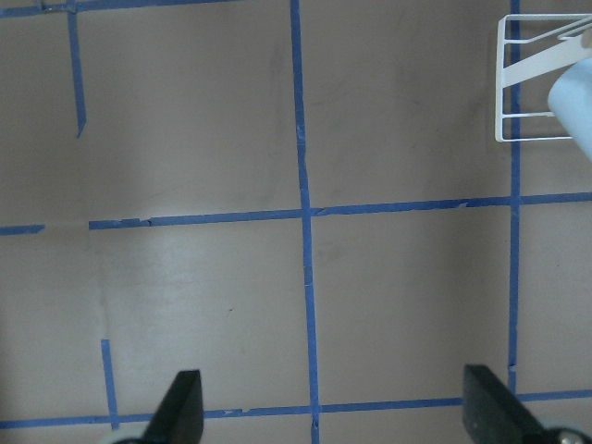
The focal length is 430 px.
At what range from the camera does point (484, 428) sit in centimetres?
12.9

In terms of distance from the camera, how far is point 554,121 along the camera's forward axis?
0.47 m

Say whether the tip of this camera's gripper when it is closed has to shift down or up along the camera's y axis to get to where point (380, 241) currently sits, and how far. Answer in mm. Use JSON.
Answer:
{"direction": "up", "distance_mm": 35}

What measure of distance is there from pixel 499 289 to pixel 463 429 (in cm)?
17.9

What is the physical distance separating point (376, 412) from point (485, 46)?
43.7cm

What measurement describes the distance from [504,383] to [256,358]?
298 millimetres

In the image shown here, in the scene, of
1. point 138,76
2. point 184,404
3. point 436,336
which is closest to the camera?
point 184,404

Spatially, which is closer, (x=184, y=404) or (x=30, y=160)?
(x=184, y=404)

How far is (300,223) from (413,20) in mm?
252

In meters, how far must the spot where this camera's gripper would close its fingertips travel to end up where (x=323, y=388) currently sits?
0.38

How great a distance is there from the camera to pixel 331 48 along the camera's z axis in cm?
46.8

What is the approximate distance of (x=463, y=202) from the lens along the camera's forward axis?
487mm

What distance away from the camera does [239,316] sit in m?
0.51

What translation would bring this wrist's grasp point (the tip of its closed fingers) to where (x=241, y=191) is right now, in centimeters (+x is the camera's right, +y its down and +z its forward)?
(-7.5, -9.3, 32.8)

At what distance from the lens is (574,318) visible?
19.80 inches

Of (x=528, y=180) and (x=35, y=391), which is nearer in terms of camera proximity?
(x=528, y=180)

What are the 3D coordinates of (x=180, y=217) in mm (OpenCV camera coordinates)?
(-134, -5, 493)

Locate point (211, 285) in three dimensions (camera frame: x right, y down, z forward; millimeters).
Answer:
(-101, 74, 502)

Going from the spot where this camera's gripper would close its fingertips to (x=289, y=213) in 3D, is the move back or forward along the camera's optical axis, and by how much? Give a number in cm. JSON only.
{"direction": "forward", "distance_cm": 33.1}

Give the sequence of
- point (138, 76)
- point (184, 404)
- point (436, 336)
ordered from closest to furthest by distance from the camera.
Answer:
point (184, 404), point (138, 76), point (436, 336)

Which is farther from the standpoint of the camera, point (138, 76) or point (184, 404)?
point (138, 76)

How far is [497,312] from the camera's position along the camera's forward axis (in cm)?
50.3

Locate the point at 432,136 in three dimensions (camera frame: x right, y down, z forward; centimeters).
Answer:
(15.0, -9.5, 47.9)

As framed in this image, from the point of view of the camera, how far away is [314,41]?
0.47 m

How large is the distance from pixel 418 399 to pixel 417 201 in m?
0.24

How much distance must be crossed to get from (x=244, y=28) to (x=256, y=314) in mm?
322

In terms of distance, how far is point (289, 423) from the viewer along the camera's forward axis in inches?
20.57
